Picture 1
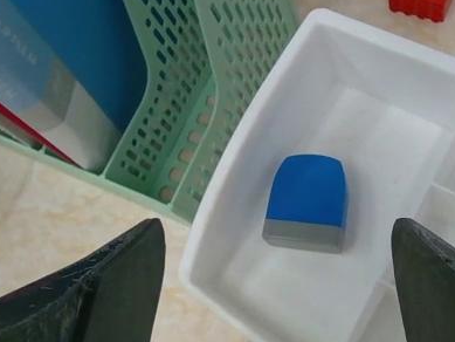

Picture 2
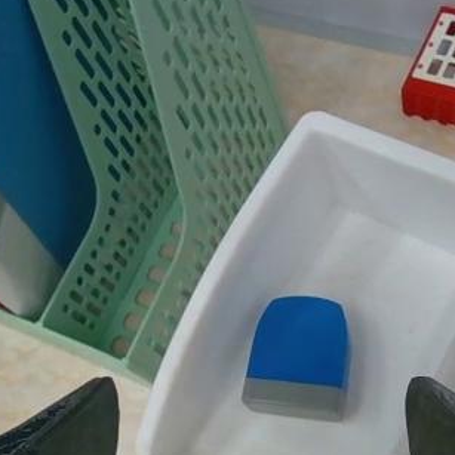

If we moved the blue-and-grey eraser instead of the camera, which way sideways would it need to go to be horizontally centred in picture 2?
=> Left.
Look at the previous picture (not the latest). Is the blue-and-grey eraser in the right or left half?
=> Right.
